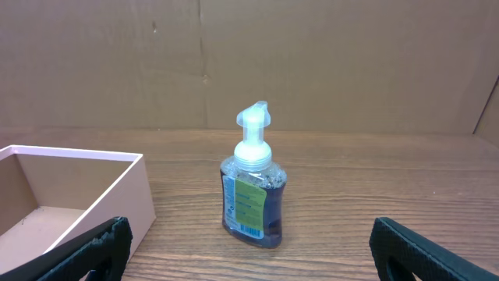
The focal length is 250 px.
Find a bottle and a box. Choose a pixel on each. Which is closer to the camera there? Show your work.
Bottle: pixel (253, 176), depth: about 27.6 cm
Box: pixel (70, 187), depth: about 34.8 cm
Depths: 27.6 < 34.8
Closer to the camera: bottle
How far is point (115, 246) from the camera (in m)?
0.087
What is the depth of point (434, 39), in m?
0.531
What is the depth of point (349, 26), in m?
0.526
